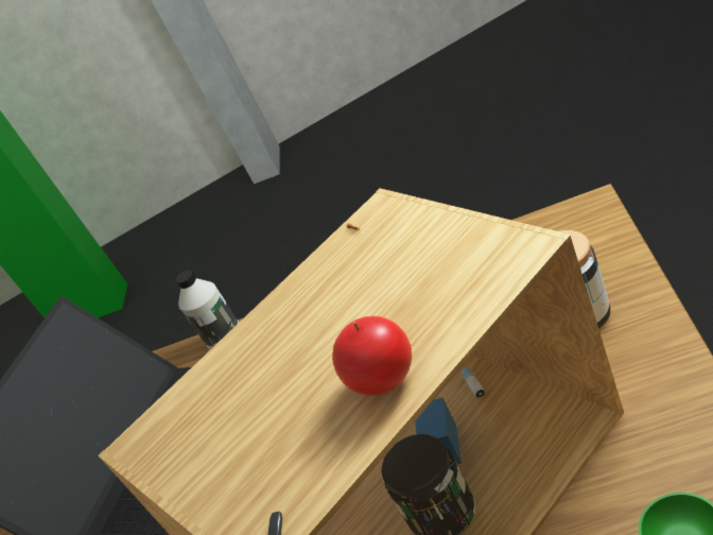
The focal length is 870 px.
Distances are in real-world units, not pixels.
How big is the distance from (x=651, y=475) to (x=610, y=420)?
8.9 cm

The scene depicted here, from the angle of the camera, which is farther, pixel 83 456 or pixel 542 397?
pixel 83 456

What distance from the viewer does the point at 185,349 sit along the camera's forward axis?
1.523 m

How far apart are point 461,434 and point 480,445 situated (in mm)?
34

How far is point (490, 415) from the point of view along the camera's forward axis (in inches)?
44.81

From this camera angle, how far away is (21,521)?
1219 mm

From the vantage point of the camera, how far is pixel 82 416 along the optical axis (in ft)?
4.397

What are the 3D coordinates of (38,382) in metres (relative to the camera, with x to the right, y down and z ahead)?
(-0.479, 0.174, 1.329)

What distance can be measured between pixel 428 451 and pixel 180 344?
0.677 metres

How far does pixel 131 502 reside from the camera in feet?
4.164

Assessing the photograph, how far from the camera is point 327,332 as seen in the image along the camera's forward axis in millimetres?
933

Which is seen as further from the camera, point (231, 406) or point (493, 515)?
point (493, 515)

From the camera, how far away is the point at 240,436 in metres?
0.864

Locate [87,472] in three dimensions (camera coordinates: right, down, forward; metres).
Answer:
(-0.398, 0.304, 1.302)

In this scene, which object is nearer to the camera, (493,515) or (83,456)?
(493,515)

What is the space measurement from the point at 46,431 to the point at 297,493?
0.659 metres

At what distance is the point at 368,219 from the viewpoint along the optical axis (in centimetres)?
106.7
